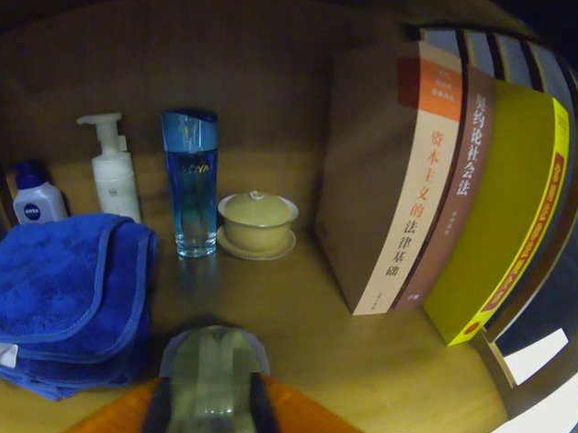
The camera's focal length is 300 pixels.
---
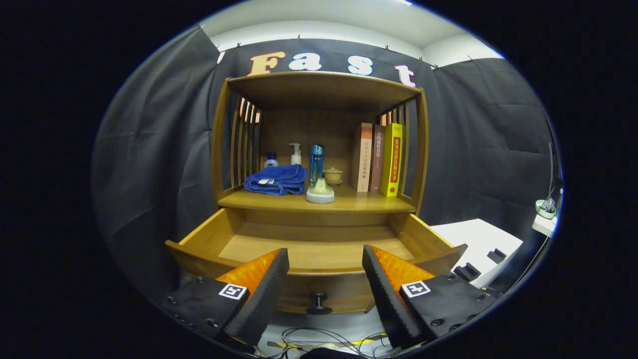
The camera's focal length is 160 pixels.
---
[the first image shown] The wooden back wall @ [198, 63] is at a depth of 10.6 inches.
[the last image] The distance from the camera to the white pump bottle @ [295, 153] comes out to 26.4 inches.
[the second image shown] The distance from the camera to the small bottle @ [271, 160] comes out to 26.2 inches.
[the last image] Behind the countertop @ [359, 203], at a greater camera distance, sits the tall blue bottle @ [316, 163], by 9.3 inches.
